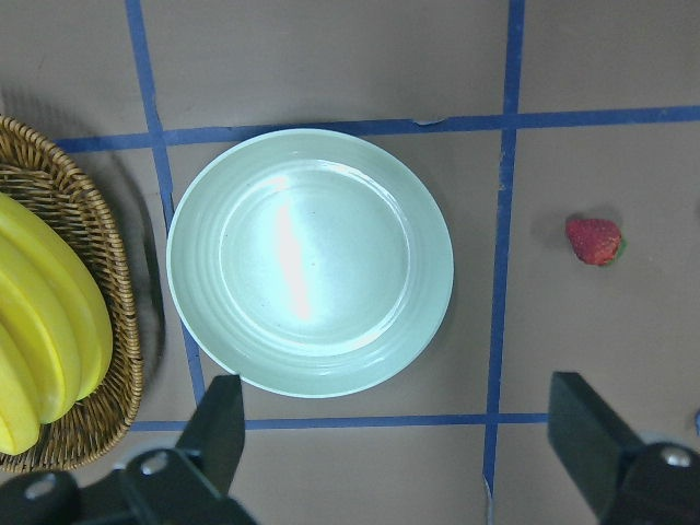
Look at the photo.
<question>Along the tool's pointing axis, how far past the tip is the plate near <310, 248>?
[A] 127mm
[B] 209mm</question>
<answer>[B] 209mm</answer>
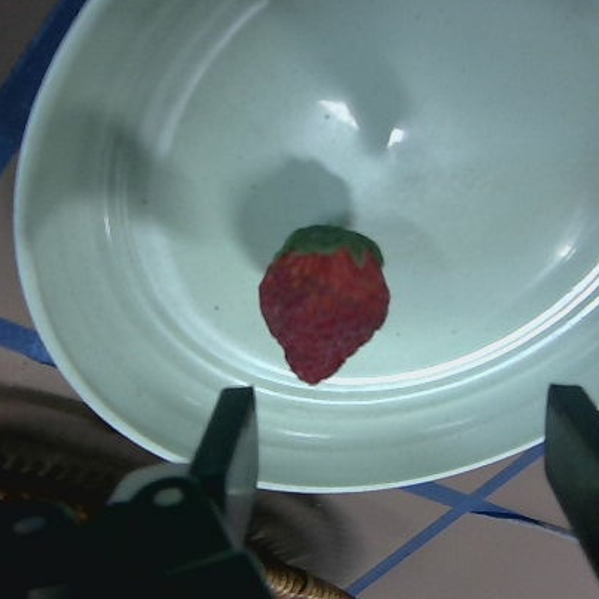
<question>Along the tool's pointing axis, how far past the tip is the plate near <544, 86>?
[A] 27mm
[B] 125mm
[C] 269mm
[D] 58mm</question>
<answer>[A] 27mm</answer>
